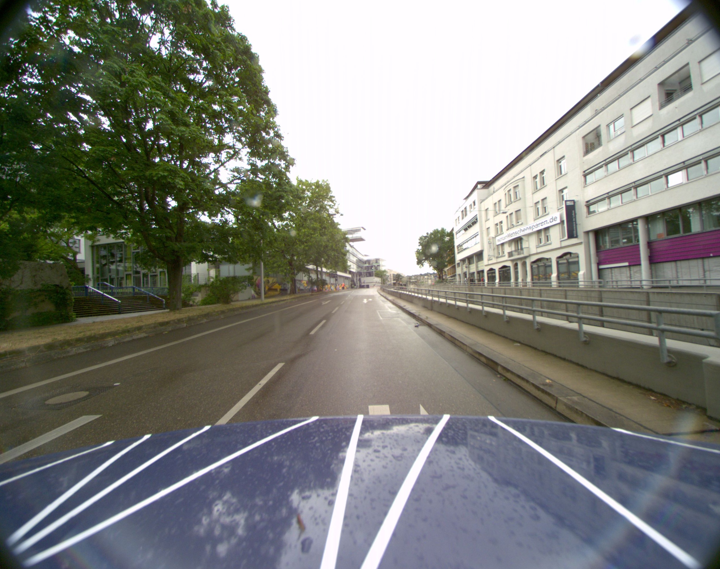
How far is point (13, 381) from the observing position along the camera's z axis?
5193 millimetres

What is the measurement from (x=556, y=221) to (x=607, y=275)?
25.9 feet

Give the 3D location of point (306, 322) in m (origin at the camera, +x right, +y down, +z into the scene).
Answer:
(-2.41, 1.71, 11.50)

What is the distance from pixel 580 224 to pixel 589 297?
18.8 m

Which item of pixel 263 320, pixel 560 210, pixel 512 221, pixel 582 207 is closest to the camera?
pixel 263 320

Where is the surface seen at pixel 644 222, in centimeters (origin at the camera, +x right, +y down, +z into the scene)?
(2306, -497, 2063)

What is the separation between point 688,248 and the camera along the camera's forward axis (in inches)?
716

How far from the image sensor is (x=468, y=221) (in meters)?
52.7

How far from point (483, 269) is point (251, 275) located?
42.3 m

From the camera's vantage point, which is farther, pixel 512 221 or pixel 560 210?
pixel 512 221

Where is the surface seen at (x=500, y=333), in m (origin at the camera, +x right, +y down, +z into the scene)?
(3.29, 1.14, 5.97)

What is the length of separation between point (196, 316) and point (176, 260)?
10.1 feet

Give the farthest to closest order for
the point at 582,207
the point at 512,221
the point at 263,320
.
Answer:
the point at 512,221, the point at 582,207, the point at 263,320

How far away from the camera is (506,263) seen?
39.5 metres

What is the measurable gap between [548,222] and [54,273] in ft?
141

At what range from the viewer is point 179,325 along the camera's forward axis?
36.3ft

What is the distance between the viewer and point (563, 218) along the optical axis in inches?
1109

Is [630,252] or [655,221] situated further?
[630,252]

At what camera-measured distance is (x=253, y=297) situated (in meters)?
33.8

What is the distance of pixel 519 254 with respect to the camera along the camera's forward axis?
36.2 metres

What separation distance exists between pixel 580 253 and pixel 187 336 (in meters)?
33.8

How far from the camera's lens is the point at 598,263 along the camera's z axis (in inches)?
982

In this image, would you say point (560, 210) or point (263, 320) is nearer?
point (263, 320)
